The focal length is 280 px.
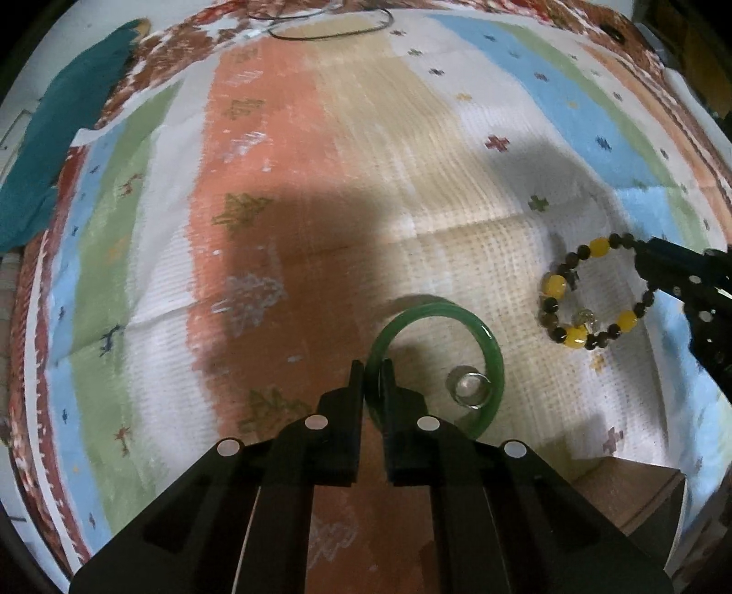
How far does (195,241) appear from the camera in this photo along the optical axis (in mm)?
159

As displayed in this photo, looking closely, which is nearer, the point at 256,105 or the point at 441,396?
the point at 441,396

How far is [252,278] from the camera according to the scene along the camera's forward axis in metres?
0.15

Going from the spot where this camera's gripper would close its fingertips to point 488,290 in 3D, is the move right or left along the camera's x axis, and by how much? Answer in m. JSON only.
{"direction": "right", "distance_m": 0.064}

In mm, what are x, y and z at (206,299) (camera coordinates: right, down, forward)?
(-98, -1, 147)

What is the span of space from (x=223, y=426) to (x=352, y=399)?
9.1 centimetres

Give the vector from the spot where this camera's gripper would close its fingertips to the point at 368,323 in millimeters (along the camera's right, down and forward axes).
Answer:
(-1, -24, 11)

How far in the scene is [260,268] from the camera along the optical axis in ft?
0.50

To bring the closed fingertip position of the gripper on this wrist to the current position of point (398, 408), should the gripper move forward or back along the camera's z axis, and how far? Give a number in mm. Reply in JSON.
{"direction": "back", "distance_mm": 45}

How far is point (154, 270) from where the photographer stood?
0.16 meters

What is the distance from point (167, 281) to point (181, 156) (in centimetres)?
12.7

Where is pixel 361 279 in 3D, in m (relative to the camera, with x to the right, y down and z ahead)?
(-0.005, -0.012, 0.148)

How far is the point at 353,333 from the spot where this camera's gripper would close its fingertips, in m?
0.02

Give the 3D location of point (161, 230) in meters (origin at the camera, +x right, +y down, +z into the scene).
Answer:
(-0.159, -0.054, 0.166)

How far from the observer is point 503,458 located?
0.199 ft

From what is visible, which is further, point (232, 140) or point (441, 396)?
point (232, 140)

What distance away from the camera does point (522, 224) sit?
15.2cm

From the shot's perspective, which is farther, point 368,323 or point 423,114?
point 423,114

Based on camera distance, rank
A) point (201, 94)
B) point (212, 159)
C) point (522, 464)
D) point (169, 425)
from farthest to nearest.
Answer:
1. point (201, 94)
2. point (212, 159)
3. point (169, 425)
4. point (522, 464)

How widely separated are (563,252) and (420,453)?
0.15m

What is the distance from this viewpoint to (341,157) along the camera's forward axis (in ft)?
0.56

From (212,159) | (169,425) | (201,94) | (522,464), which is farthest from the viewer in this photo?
(201,94)

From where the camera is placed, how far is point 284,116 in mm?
188

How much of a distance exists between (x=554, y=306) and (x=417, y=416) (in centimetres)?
10.9

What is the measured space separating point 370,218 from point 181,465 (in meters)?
0.19

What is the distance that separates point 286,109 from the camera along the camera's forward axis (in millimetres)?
191

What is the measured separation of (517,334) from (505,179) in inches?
4.05
